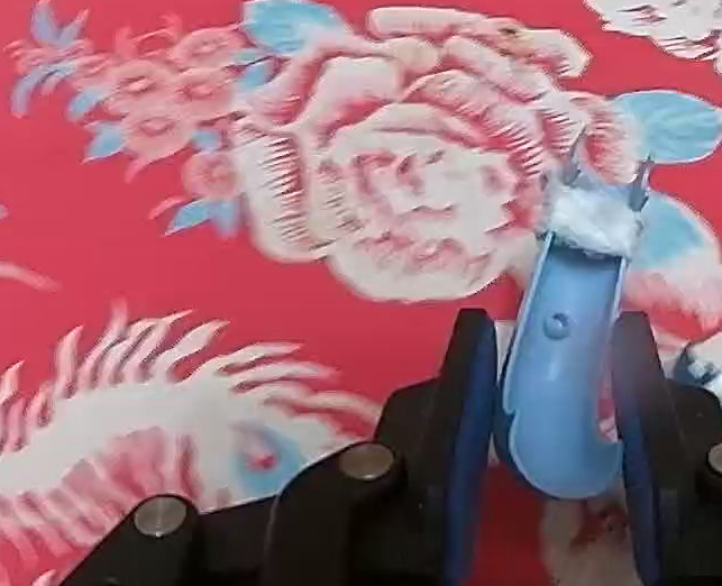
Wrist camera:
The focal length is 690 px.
What distance is the spot at pixel (91, 438) from the camera at? Give it in mm. Tell me briefly. Answer: I'd say 158 mm.
Distance from the spot at pixel (91, 438) to the spot at pixel (420, 205)? Give it in mm. Tell me briefly. Answer: Straight line: 106 mm.
Estimate the true distance between the spot at pixel (396, 229) and the spot at pixel (667, 127). Give it in mm. Tell me briefly. Answer: Roughly 92 mm.
Roughly how far is the spot at pixel (570, 414) from the spot at pixel (160, 17) in the actual scene? Give it in mm. Tell me briefly. Answer: Roughly 191 mm.
Along the viewing direction, how far away is the spot at pixel (396, 229)? Give it in mm. Tell me briefly. Answer: Somewhere near 181 mm.
Would you say the spot at pixel (570, 414) or the spot at pixel (93, 69) is farther from the camera? Tell me briefly. Answer: the spot at pixel (93, 69)
